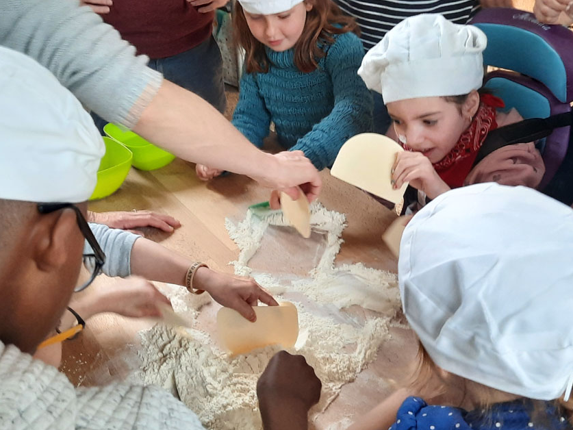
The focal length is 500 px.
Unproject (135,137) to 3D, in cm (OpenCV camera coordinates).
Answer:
(-43, -22, 145)

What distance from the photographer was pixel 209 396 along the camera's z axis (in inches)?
32.6

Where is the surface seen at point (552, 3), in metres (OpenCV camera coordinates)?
(0.56, -0.44, 1.05)

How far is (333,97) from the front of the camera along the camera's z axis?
1.48 meters

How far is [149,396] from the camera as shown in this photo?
1.62 feet

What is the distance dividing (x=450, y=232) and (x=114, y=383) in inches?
15.5

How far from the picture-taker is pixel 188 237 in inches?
45.7

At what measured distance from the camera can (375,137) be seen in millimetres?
1038

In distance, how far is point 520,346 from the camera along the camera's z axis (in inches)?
20.6

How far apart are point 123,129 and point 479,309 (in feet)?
4.03

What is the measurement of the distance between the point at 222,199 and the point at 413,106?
1.67 ft

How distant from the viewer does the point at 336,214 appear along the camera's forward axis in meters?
1.17

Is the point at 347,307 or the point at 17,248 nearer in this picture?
the point at 17,248

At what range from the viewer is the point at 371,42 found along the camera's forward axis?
151cm

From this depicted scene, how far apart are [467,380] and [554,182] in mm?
743

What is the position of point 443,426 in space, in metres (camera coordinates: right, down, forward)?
(0.19, 0.25, 0.60)

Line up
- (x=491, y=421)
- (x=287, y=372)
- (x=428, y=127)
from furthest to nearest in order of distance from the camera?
(x=428, y=127), (x=287, y=372), (x=491, y=421)

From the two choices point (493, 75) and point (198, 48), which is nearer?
point (493, 75)

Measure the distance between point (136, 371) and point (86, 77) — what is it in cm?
50

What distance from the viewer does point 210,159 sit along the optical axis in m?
0.85

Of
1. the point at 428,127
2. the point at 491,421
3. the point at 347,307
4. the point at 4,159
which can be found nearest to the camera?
the point at 4,159

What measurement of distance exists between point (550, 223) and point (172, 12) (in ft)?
4.03
